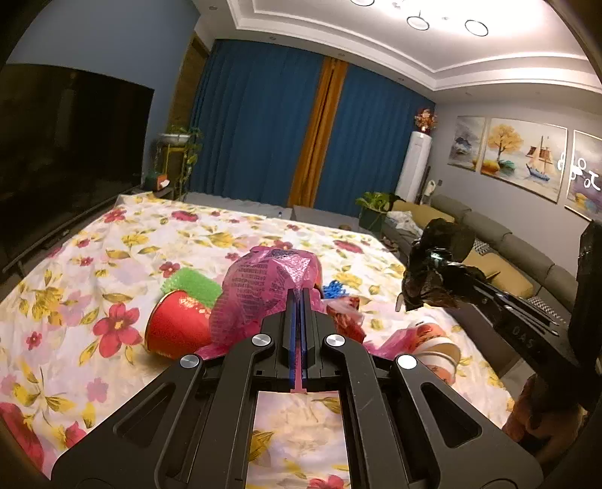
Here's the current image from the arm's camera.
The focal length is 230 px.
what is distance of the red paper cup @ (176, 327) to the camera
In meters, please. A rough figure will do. 0.2 m
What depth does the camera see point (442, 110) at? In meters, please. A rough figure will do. 2.8 m
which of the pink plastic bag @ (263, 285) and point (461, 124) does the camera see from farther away Point (461, 124)
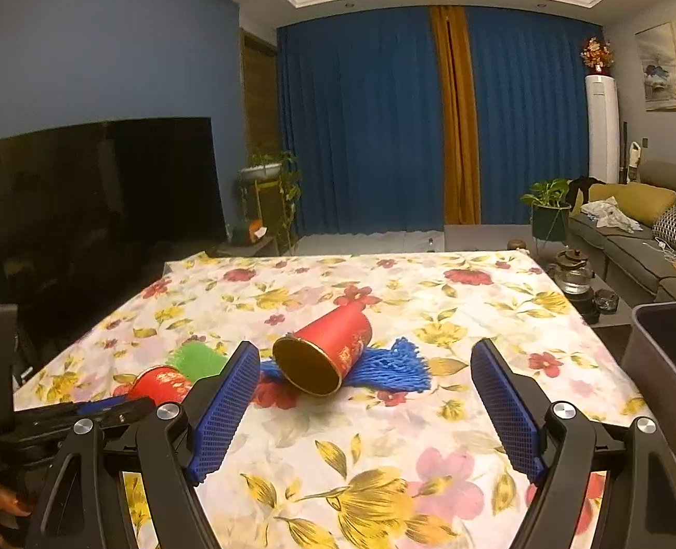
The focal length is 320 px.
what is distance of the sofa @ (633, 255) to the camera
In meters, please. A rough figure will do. 1.2 m
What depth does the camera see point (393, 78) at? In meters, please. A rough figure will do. 2.7 m
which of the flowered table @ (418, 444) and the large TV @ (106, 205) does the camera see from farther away The large TV
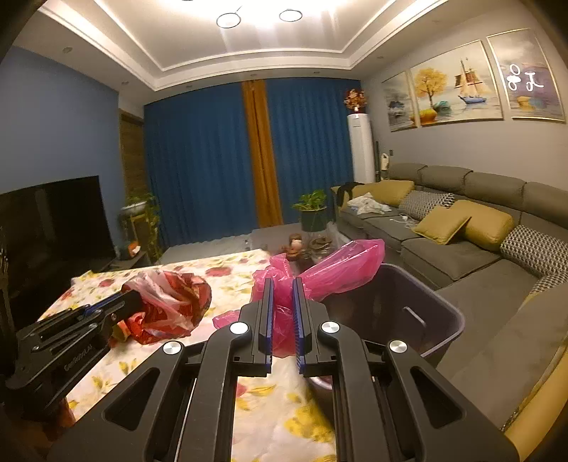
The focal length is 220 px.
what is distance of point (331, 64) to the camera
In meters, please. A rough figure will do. 2.5 m
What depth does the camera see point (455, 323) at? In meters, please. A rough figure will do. 0.2 m
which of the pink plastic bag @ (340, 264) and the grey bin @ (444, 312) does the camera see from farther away The grey bin
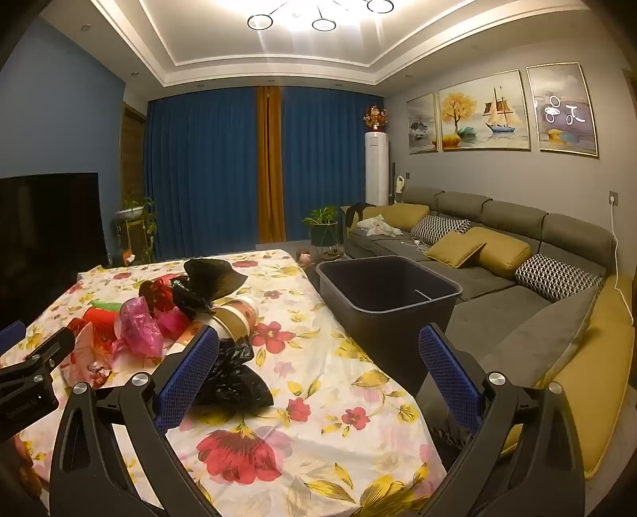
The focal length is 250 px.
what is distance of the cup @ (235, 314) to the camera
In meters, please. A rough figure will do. 0.3 m
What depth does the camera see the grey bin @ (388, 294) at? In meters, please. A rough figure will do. 0.6 m
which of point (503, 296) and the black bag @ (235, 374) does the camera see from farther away Point (503, 296)
